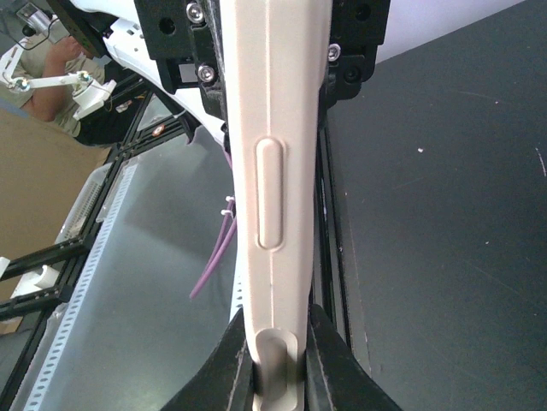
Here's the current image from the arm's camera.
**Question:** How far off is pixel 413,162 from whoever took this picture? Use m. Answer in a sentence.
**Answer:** As far as I can tell, pixel 413,162 is 0.443 metres from the camera.

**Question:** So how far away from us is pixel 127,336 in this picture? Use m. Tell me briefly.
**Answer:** The image puts pixel 127,336 at a depth of 0.504 metres.

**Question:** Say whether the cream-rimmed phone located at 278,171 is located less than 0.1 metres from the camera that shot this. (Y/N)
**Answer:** Y

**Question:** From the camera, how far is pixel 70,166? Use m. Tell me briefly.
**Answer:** Pixel 70,166 is at a depth of 2.859 metres.

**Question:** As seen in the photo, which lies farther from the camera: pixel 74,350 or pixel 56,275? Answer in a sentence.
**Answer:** As for pixel 74,350 and pixel 56,275, the farther away is pixel 56,275.

